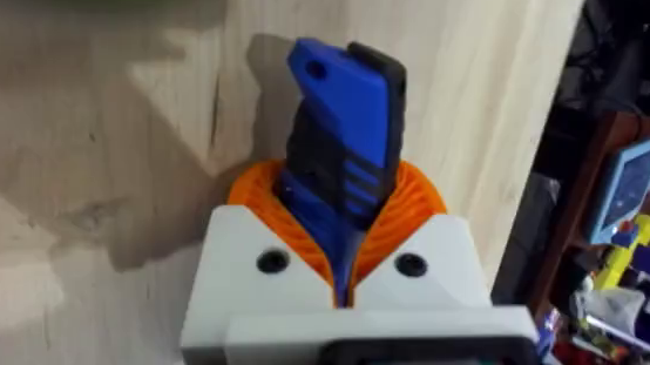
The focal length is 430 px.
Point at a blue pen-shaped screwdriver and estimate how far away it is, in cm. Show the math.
Pixel: (342, 119)
Endpoints: (283, 169), (395, 177)
Apparent span = √((395 − 283)² + (177 − 169)²) = 112 px
True span ≈ 4.4 cm
Distance = focal length × true span / apparent span = 430 × 4.4 / 112 = 16.9 cm
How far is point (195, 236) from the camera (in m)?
0.188
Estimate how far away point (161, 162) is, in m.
0.166
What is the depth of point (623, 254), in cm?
101.9
